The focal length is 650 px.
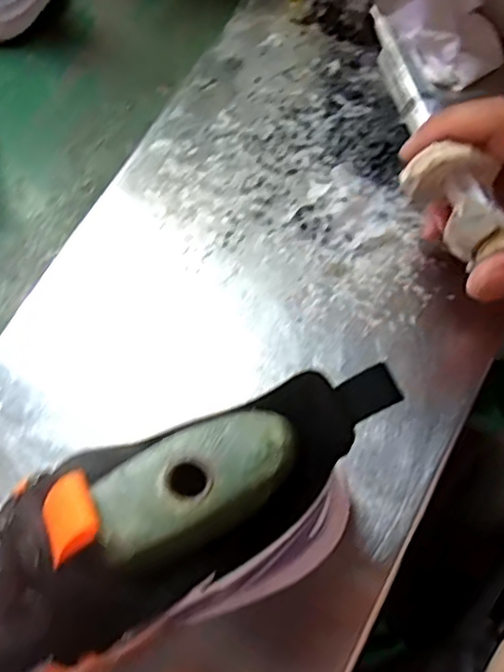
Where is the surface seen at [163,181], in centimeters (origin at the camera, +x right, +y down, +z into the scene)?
(-5.3, -9.0, 38.5)

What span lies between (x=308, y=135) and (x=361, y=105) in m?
0.036

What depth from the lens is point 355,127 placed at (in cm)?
39.3

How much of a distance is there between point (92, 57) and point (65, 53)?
20 mm

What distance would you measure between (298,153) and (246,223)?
5.5 cm

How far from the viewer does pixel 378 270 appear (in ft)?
1.190

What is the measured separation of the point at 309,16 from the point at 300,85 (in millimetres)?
57

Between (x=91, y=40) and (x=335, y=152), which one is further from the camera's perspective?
(x=91, y=40)

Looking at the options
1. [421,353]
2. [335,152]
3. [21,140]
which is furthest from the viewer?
[21,140]

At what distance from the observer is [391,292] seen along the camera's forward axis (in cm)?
35.9

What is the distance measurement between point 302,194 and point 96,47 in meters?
0.206

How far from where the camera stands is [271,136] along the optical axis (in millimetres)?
396

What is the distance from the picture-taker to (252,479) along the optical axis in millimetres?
202

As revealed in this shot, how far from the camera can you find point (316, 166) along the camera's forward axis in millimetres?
386

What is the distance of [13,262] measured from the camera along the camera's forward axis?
0.400 metres

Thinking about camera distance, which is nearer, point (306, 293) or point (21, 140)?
point (306, 293)

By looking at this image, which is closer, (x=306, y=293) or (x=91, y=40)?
(x=306, y=293)

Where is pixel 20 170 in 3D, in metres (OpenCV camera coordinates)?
(-0.152, -0.108, 0.425)

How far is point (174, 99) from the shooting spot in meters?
0.411

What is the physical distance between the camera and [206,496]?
0.199 meters

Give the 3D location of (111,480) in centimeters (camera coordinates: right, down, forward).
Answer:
(-4.5, 4.6, 20.2)

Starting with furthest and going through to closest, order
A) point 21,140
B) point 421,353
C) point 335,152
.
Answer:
point 21,140 > point 335,152 > point 421,353

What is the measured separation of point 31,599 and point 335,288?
23.7 cm
